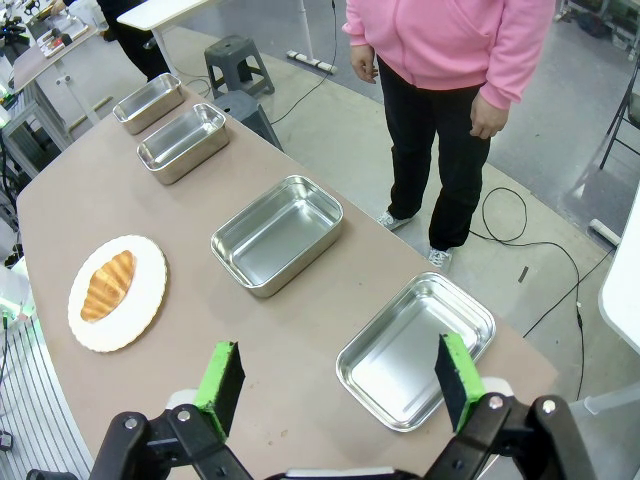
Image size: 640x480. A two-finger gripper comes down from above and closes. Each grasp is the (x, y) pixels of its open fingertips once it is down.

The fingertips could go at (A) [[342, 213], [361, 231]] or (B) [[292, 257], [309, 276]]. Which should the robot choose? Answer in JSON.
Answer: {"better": "B", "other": "slips"}

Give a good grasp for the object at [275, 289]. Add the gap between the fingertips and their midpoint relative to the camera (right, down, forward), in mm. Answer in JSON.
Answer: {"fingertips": [[308, 240], [328, 264]], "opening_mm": 52, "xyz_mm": [-4, 8, 526]}

